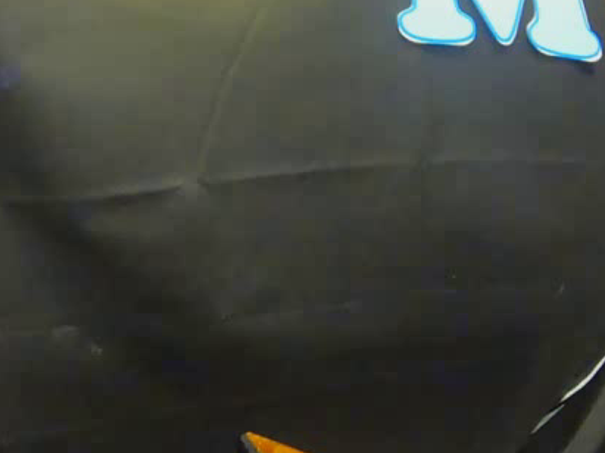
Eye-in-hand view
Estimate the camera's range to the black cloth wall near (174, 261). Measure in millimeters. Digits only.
552

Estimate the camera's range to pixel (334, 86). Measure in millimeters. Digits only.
565

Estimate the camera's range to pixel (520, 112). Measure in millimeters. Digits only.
649

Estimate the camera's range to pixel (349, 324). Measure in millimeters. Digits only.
678

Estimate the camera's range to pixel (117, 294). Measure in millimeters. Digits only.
539

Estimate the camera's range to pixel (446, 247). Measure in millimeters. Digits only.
691

